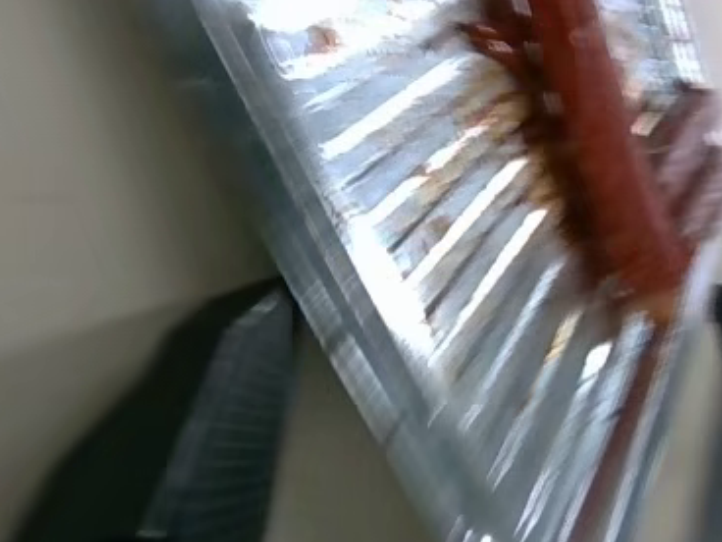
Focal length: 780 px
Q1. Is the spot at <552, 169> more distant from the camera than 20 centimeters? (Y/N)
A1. N

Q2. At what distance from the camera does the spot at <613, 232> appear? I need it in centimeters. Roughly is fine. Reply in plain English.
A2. The z-distance from the camera to the spot at <613, 232> is 16 centimeters.

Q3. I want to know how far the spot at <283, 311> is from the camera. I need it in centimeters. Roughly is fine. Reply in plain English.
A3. Relative to the camera, the spot at <283, 311> sits at a depth of 9 centimeters.

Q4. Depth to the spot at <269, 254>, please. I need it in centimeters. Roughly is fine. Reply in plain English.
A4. The camera sees the spot at <269, 254> at a depth of 10 centimeters.

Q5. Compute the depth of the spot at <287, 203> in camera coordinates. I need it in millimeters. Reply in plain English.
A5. Relative to the camera, the spot at <287, 203> sits at a depth of 97 millimeters.

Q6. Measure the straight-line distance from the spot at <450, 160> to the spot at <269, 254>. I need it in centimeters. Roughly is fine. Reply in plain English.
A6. The real-world distance between the spot at <450, 160> and the spot at <269, 254> is approximately 5 centimeters.

